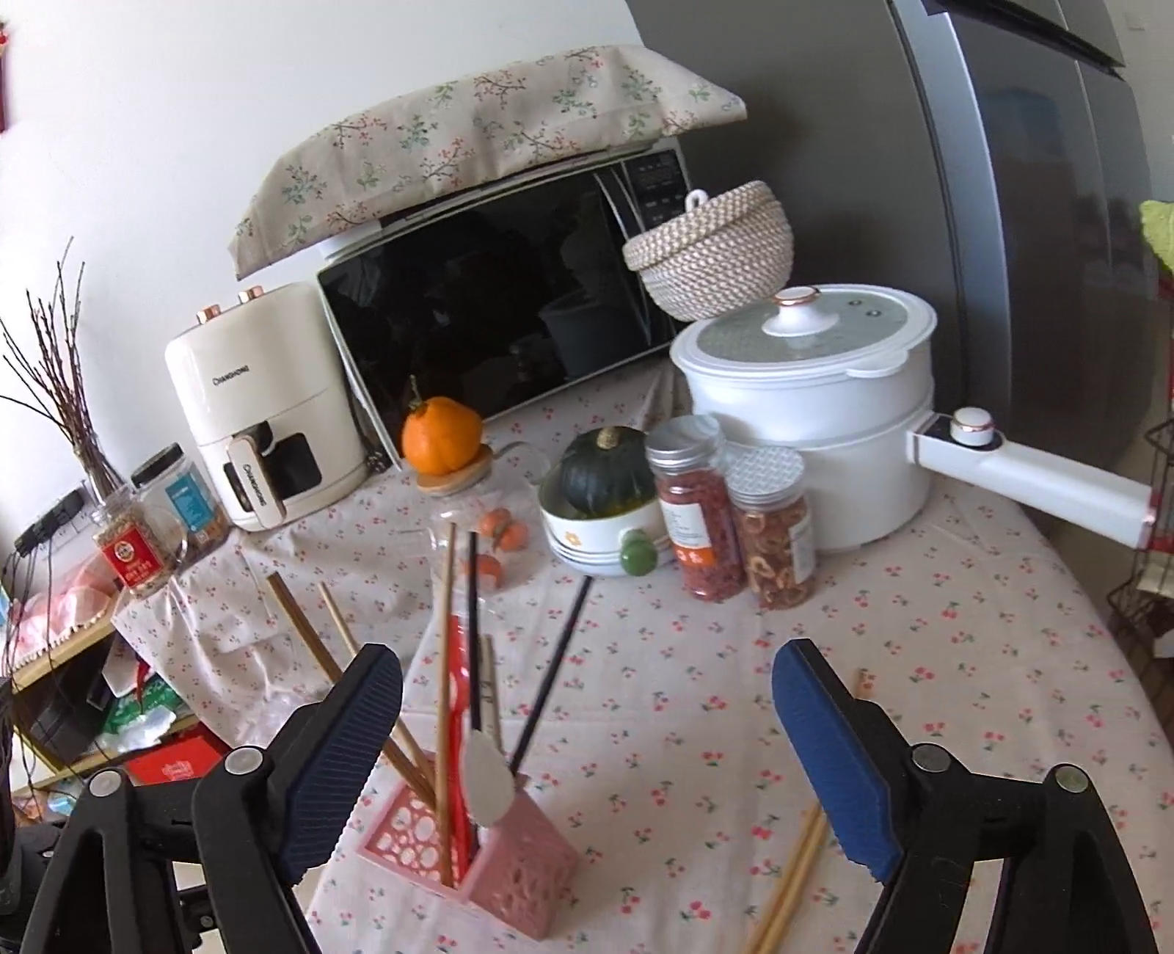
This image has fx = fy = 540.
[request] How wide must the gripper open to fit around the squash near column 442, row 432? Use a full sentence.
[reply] The breadth of the squash near column 442, row 432 is about 7.7 cm.
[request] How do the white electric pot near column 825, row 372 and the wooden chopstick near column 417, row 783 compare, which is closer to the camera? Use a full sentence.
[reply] Between the white electric pot near column 825, row 372 and the wooden chopstick near column 417, row 783, the one more in the foreground is the wooden chopstick.
